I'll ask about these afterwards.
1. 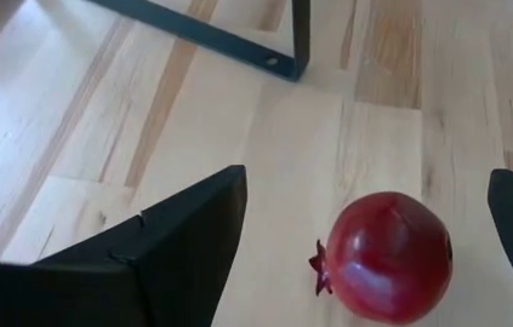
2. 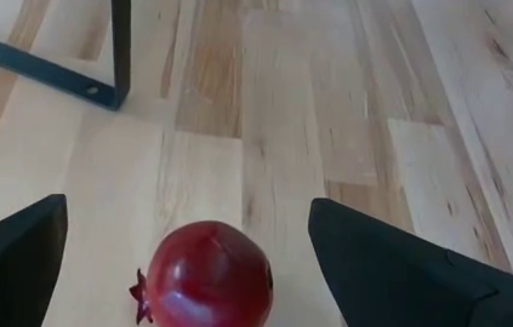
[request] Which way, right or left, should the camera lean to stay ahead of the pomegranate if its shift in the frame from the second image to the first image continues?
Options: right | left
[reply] right
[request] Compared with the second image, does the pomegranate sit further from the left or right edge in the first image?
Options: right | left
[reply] left
